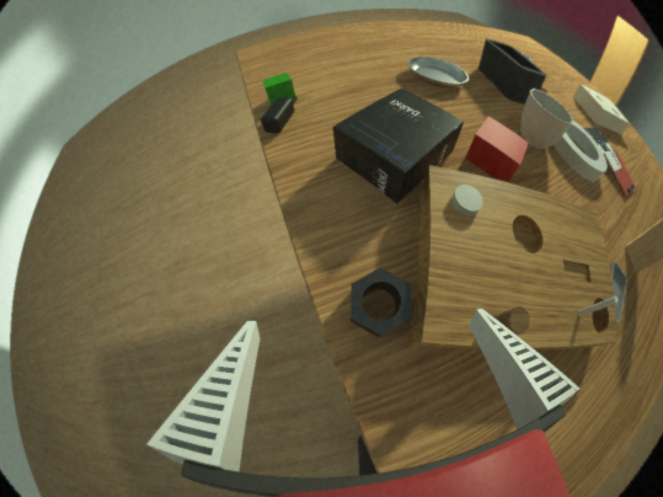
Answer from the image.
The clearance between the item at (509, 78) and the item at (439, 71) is 6.8cm.
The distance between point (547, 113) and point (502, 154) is 10.6cm.
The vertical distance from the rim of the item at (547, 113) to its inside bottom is 5.7cm.
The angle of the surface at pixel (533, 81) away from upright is 0 deg.
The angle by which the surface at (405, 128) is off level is 0 deg.
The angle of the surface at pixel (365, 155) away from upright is 1 deg.
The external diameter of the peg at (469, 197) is 2.3cm.
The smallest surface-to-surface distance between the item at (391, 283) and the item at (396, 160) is 6.5cm.
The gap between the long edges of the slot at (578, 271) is 1.6cm.
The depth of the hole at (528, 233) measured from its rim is 1.0cm.
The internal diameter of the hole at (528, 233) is 3.2cm.
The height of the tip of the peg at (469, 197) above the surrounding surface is 0.7cm.
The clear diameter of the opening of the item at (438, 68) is 9.0cm.
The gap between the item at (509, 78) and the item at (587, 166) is 4.8cm.
